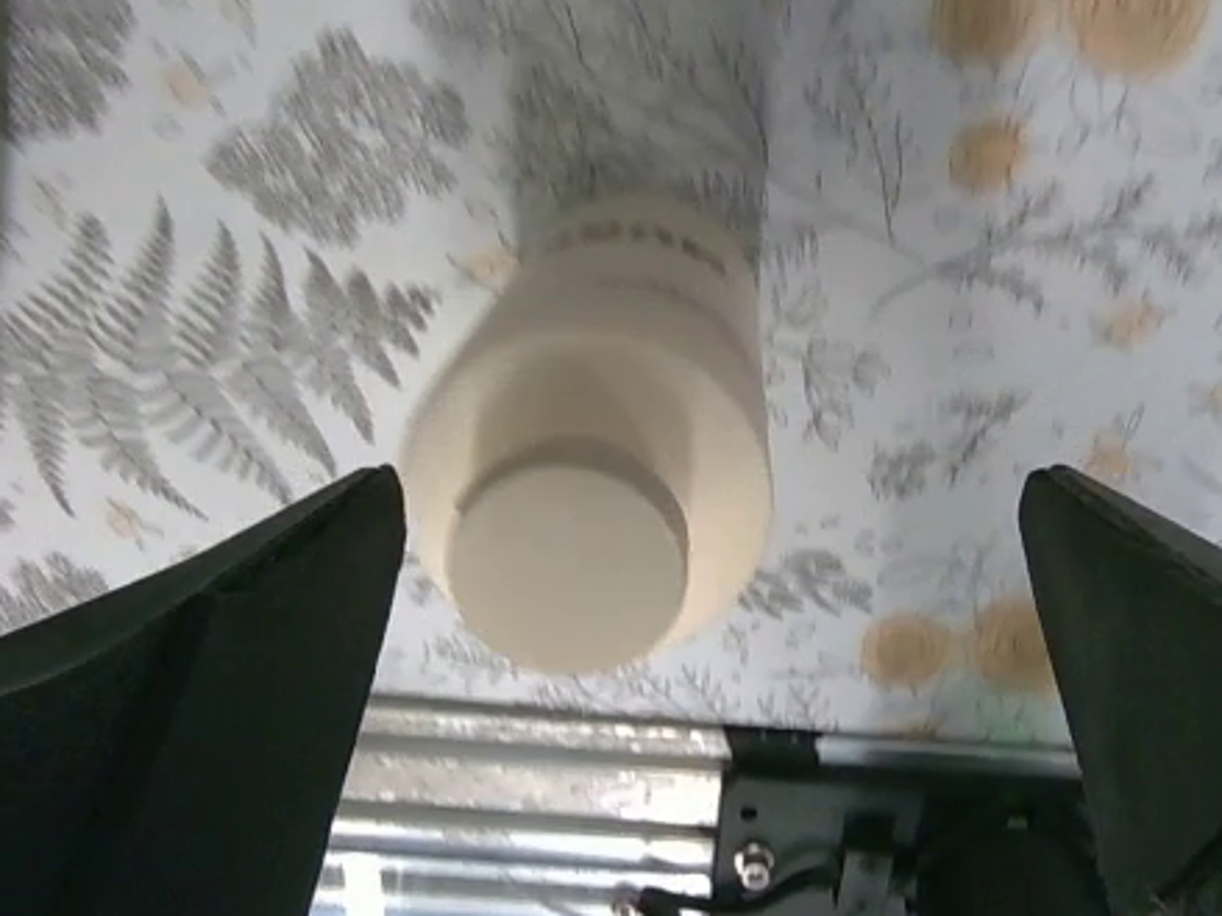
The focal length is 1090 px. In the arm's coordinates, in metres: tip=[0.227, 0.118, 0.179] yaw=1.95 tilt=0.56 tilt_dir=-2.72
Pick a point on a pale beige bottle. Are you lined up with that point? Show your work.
Pale beige bottle: pixel (583, 458)
Going straight down, the gripper lands at: (724, 363)
Gap right in the image ≈ -0.022 m
Gap up in the image ≈ -0.005 m
Image right, in the arm's axes = (cos(yaw), sin(yaw)) = (cos(1.95), sin(1.95)) = (-0.370, 0.929)
Image up, in the arm's axes = (-sin(yaw), cos(yaw)) = (-0.929, -0.370)
Move = gap right × image right + gap up × image up = -0.022 × (-0.370, 0.929) + (-0.005) × (-0.929, -0.370) = (0.013, -0.019) m
Goal = tip + move = (0.227, 0.118) + (0.013, -0.019) = (0.240, 0.099) m
Length of the move = √(0.013² + (-0.019)²) = 0.023 m
Lined up (within 0.02 m)? 0.023 ≥ 0.02, so no
